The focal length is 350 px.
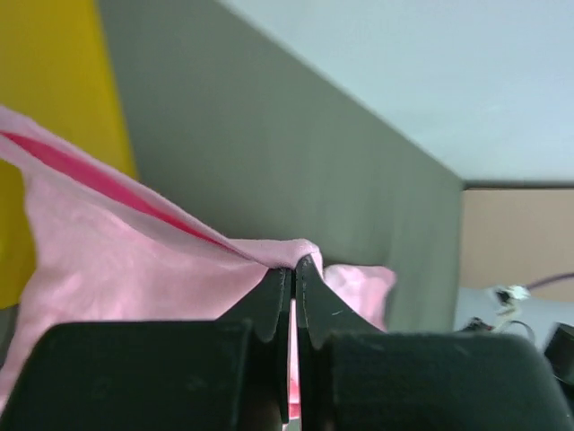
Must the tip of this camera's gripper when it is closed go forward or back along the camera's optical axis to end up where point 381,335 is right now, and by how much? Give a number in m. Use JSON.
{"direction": "back", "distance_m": 0.116}

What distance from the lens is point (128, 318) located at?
0.293 meters

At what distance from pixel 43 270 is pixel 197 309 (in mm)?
122

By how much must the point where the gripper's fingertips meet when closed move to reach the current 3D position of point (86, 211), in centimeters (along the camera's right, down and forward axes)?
(-16.4, -2.3, 12.7)

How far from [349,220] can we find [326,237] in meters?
0.056

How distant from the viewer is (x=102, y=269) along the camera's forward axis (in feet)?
0.934

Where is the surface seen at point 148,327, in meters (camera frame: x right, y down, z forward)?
(-0.014, 0.011, 0.034)

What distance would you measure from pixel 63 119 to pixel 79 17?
86 mm

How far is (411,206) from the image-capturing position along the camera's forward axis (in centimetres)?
66.9

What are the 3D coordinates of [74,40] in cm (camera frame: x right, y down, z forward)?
(-17.7, -14.3, 28.2)

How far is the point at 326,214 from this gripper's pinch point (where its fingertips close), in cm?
35.7

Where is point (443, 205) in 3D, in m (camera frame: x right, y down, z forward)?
(0.334, -0.024, 0.767)

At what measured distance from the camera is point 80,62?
286 millimetres

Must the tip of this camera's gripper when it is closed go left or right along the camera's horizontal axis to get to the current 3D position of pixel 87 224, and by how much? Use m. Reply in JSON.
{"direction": "left", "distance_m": 0.164}

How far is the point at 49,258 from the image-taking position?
267 millimetres

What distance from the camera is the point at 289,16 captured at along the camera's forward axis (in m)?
0.389

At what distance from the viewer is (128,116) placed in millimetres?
317

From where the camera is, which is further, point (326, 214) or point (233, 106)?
point (326, 214)

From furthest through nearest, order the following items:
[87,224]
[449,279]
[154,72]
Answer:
[449,279] > [154,72] > [87,224]

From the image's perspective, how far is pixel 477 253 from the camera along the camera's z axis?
822 mm

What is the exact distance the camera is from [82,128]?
28.8 cm

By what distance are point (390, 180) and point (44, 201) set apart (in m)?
0.510

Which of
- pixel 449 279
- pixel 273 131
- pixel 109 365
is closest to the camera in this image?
pixel 109 365

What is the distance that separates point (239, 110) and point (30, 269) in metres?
0.251

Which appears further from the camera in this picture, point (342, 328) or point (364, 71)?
point (364, 71)

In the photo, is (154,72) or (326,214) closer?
(154,72)

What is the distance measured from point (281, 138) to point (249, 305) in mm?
373
